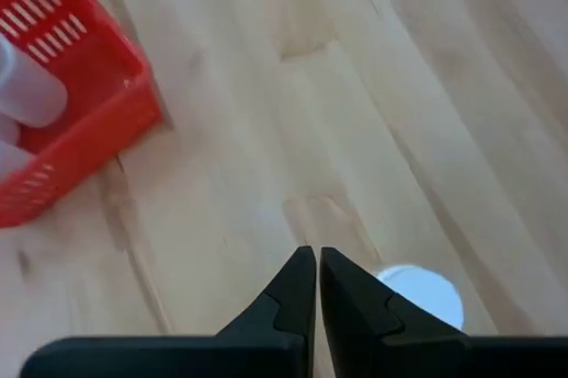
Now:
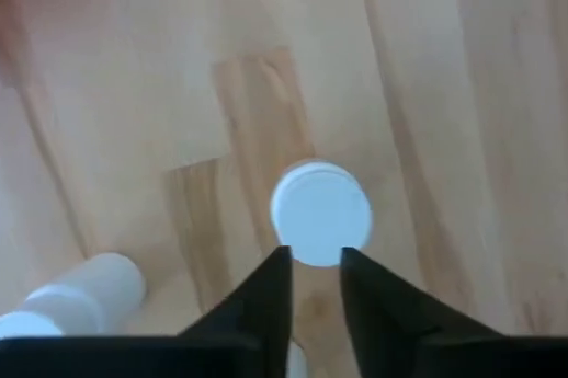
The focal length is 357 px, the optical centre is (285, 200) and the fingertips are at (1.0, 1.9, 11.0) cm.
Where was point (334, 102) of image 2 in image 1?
[386, 212]
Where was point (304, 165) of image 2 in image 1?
[381, 272]
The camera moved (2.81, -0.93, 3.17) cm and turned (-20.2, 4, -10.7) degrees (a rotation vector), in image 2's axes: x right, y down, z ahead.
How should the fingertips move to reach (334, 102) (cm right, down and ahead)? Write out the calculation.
Same point in image 1: (386, 212)
Lens distortion: small
Corrected for the turn = (386, 212) rotated by (20.2, -4, 10.7) degrees = (371, 101)
Parallax in x = 371 - 334 = 37 px
Pixels from centre = 371 - 285 = 86 px
Depth = (focal length · move right - pixels from centre · move ahead) / parallax = (357 · 2.81 - 86 · 3.17) / 37 = (1003.17 - 272.62) / 37 = 730.55 / 37 = 19.7 cm
Right of the camera = (x - centre x) · depth / focal length = (334 - 285) · 19.7 / 357 = 2.7 cm
Down from the camera = (y - centre y) · depth / focal length = (102 - 200) · 19.7 / 357 = -5.4 cm
From the fingertips = (right, down, depth) - fingertips = (2.7, -5.4, 19.7) - (1.0, 1.9, 11.0) = (1.7, -7.3, 8.7) cm
Between the fingers? no
